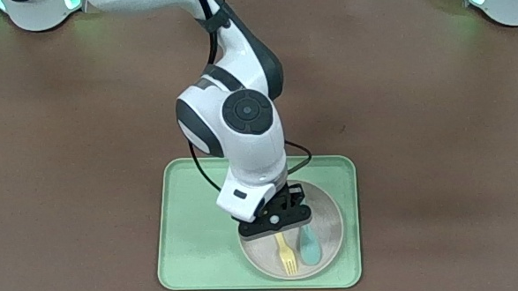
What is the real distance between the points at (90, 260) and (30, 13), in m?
0.567
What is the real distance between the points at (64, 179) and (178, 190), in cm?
23.6
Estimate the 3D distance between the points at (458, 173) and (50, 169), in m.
0.827
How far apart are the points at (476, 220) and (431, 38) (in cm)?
42.5
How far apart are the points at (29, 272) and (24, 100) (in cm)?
38.7
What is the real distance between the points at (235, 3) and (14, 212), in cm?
65.4
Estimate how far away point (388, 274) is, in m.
1.095
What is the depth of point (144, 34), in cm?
129.6
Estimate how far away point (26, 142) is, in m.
1.208
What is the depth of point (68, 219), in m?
1.148
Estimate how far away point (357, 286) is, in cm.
108.2
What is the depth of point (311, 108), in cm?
122.5
